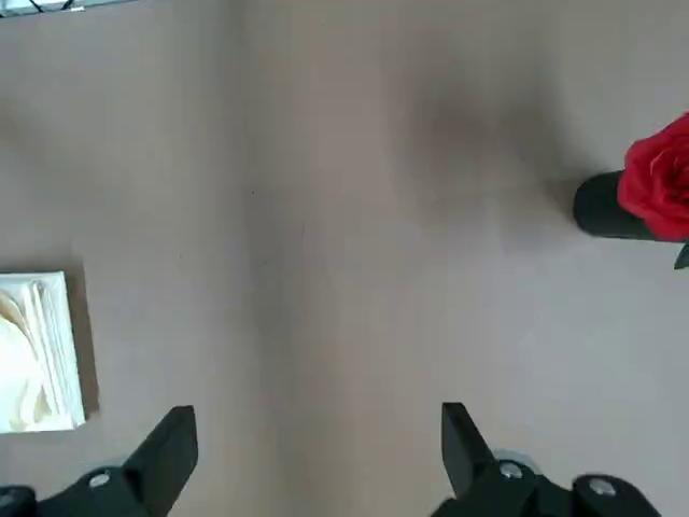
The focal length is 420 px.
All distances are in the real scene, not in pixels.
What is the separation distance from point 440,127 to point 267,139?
0.260 m

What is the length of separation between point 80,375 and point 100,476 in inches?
27.35

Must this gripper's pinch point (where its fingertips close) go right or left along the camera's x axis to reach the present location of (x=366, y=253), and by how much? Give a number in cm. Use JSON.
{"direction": "right", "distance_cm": 4.0}

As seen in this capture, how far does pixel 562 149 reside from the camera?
2.024 feet

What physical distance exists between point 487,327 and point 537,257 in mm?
131

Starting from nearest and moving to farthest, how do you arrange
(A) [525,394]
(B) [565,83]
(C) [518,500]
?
(C) [518,500] → (B) [565,83] → (A) [525,394]

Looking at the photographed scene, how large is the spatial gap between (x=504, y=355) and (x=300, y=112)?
48.5 cm

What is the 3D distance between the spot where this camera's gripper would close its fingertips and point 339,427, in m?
0.549

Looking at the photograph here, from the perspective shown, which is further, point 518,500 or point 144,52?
point 144,52

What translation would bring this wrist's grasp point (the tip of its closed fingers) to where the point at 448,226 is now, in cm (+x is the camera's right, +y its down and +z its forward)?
(16.3, -10.6, 47.5)

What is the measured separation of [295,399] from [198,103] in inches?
18.83

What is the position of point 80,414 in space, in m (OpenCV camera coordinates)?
(-0.426, 0.246, 0.662)

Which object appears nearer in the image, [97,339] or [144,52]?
[144,52]

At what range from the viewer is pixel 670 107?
60.8cm

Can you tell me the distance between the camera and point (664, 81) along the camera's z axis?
1.985 feet

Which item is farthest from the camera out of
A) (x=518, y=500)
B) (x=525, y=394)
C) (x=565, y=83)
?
(x=525, y=394)

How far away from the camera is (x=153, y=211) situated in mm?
639

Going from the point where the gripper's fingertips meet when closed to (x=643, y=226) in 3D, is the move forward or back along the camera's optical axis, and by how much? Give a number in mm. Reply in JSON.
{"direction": "forward", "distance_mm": 294}

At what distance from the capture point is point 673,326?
0.636 m

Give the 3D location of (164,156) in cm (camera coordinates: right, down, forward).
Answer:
(-27.7, -15.8, 63.2)

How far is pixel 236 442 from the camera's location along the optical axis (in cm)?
66.9

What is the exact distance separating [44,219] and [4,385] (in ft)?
0.877

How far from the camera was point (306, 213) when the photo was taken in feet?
2.081

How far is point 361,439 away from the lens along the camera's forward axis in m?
0.664

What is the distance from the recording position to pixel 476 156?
62.1 centimetres

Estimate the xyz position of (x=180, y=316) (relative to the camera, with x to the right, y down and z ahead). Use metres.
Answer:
(-0.260, 0.087, 0.653)

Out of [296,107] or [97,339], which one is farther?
[97,339]
